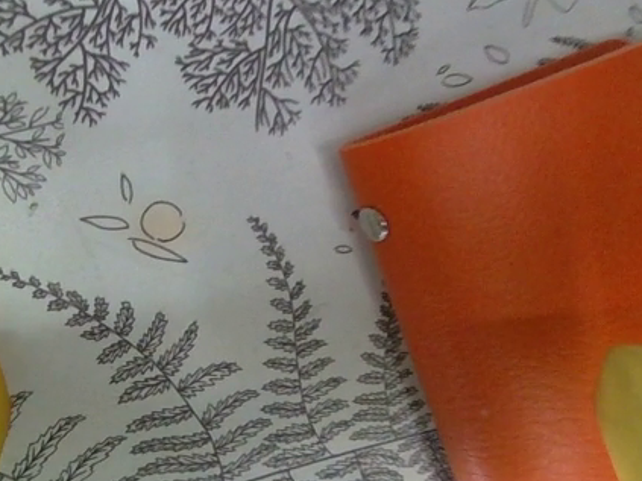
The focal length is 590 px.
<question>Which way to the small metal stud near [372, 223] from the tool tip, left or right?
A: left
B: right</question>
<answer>B</answer>
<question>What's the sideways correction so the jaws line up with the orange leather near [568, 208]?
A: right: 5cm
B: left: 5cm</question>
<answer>A</answer>
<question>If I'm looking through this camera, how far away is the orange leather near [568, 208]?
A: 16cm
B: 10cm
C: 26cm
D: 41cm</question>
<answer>B</answer>
